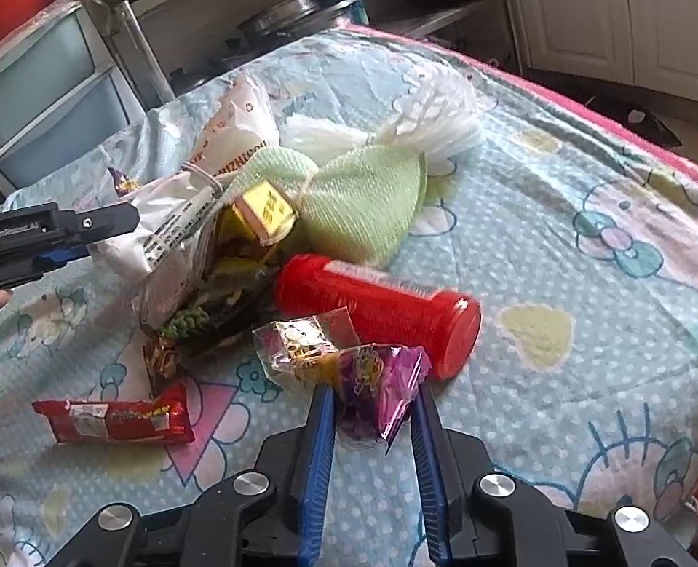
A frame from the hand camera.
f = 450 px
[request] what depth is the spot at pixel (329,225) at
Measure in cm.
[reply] From the look of it, the spot at pixel (329,225) is 21.7 centimeters from the camera.
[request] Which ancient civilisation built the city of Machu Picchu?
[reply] Machu Picchu was built by the Inca civilisation.
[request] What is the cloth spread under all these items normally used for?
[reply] It is normally used to cover and protect a table.
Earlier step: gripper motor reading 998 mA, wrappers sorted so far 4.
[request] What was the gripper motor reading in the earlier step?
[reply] The gripper motor reading was 998 mA.
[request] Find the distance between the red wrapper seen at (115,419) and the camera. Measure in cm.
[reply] The red wrapper seen at (115,419) appears at a camera distance of 18.8 centimeters.
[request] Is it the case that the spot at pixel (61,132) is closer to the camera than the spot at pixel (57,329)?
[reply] Nope
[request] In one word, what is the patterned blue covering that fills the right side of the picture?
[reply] Tablecloth
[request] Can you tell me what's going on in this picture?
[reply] A black and blue gripper is reaching toward a shiny purple wrapper among assorted wrappers, a red cylindrical container and a green mesh item on a patterned blue tablecloth.
